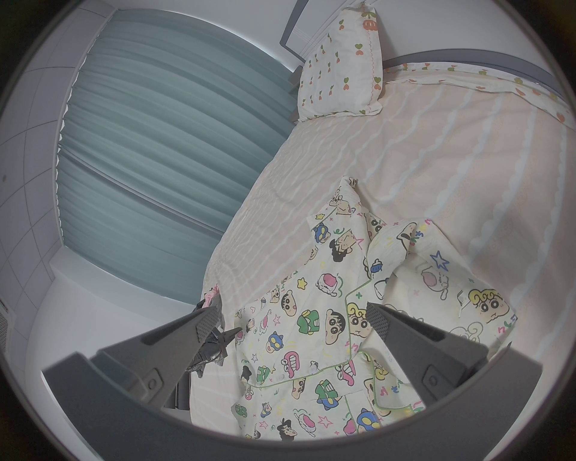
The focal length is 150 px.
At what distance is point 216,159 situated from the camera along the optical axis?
1.253 metres

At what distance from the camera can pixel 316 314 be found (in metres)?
0.253

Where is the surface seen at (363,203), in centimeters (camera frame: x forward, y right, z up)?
(27.0, 14.2, 5.0)

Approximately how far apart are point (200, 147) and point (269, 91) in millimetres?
777

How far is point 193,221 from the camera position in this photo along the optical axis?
1.493 meters

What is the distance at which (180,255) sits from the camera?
5.545 ft

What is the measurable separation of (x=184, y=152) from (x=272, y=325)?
59.18 inches

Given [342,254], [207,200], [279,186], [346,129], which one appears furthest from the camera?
[207,200]

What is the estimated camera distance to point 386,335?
64 mm

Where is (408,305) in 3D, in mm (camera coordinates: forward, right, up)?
(143, 141, -87)

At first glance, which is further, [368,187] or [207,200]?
[207,200]

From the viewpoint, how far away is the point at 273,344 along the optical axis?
298 millimetres

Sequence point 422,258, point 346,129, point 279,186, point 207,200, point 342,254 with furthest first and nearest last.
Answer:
point 207,200 > point 279,186 > point 346,129 > point 342,254 > point 422,258

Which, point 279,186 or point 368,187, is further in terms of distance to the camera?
point 279,186

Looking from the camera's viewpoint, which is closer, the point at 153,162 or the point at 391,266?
the point at 391,266

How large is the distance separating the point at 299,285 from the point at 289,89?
1561 millimetres

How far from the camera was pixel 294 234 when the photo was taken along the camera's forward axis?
427mm

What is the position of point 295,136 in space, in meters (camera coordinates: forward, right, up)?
(0.840, 0.051, 0.565)

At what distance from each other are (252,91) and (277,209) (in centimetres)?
119.4

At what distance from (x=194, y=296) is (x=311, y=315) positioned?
2545 mm

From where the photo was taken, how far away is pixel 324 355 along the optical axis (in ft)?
0.659

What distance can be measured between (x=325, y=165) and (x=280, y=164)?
46.0 cm

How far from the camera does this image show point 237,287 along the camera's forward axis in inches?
23.88
